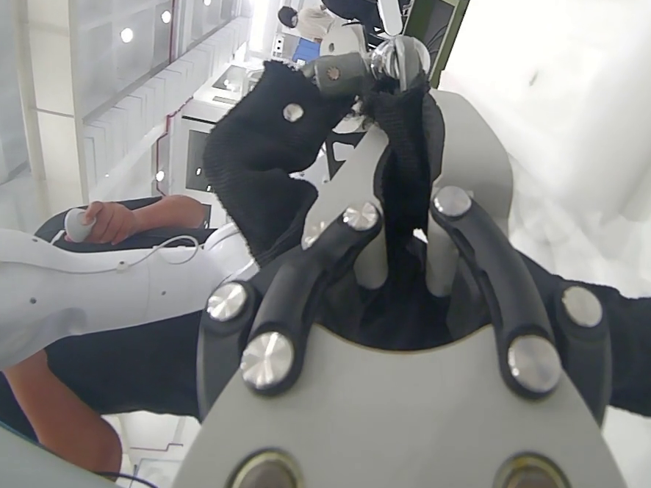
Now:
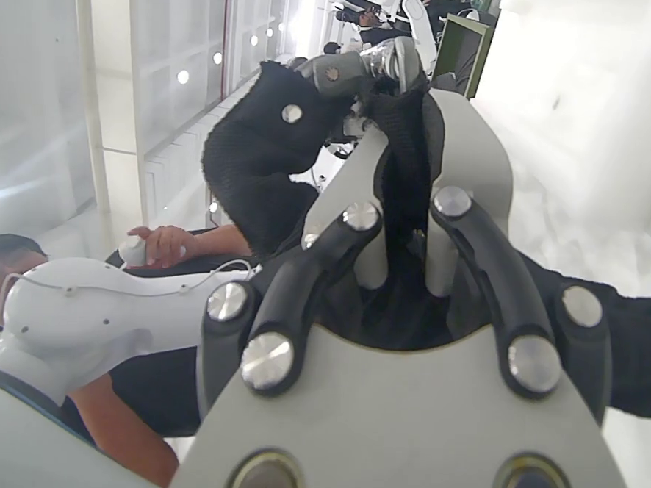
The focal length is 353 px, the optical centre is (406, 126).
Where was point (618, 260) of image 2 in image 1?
[591, 243]
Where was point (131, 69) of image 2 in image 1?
[68, 24]
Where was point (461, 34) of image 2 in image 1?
[432, 5]
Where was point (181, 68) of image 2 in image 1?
[124, 26]
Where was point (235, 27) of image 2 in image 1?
out of view
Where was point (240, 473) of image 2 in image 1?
on the gripper
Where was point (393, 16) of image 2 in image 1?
out of view
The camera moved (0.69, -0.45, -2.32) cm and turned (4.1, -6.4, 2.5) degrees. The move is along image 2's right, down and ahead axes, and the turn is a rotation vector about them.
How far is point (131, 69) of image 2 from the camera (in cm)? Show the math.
In image 1: (68, 24)
Lens distortion: too large to triangulate
Estimated depth ≈ 406.5 cm
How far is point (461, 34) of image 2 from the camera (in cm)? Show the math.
In image 1: (432, 5)
Lens distortion: small
With the camera's turn undone = (432, 5) rotated by (-4.1, 6.4, -2.5) degrees = (466, 29)
Shift in x = 466 - 461 = 5 px, too small to triangulate
Estimated depth ≈ 87.1 cm
